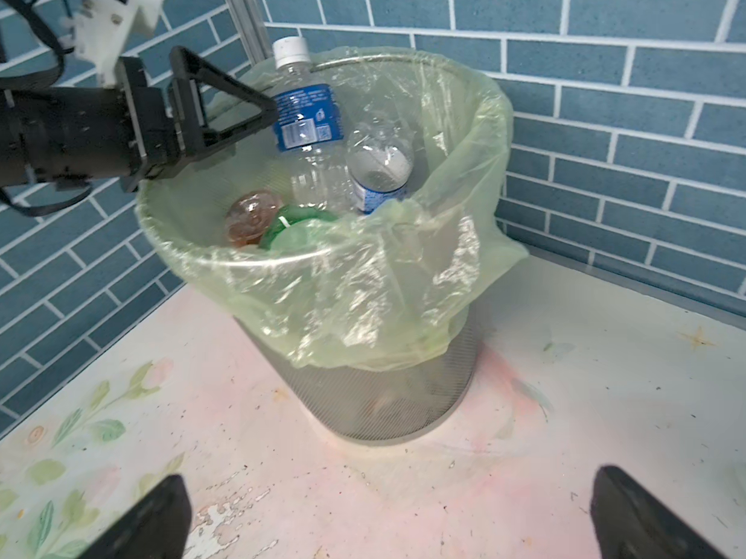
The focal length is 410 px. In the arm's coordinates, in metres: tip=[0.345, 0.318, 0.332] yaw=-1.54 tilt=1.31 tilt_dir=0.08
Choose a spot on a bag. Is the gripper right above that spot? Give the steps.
Bag: at (423, 287)
Going straight down, the gripper lands: below the image
Offset right in the image ≈ 0.010 m
Offset up in the image ≈ 0.134 m
Image right, in the arm's axes = (cos(yaw), sin(yaw)) = (cos(-1.54), sin(-1.54)) = (0.031, -1.000)
Image up, in the arm's axes = (-sin(yaw), cos(yaw)) = (1.000, 0.031)
Move = offset right * image right + offset up * image up = 0.010 * (0.031, -1.000) + 0.134 * (1.000, 0.031) = (0.134, -0.006) m
Target = tip + move = (0.345, 0.318) + (0.134, -0.006) = (0.479, 0.312) m
Length of the move = sqrt(0.134^2 + (-0.006)^2) = 0.134 m
Lined up (within 0.02 m)? 0.134 >= 0.02, so no
